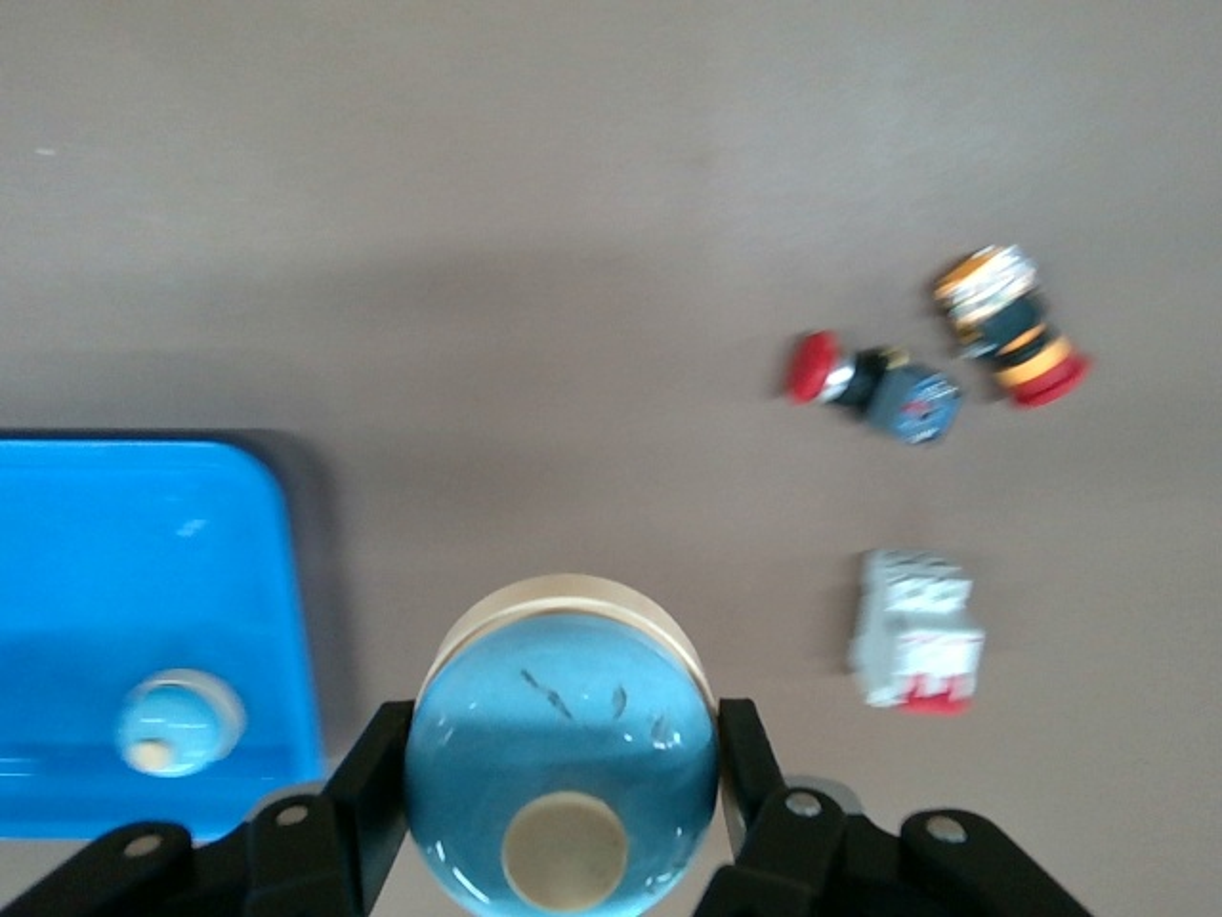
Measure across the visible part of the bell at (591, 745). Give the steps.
Physical size ≈ 5.5 cm
Edge pixels: (407, 745), (716, 745)
Size in the image = 716 - 407 = 309 px
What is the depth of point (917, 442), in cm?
37.4
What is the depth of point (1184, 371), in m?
0.384
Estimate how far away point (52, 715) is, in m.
0.473
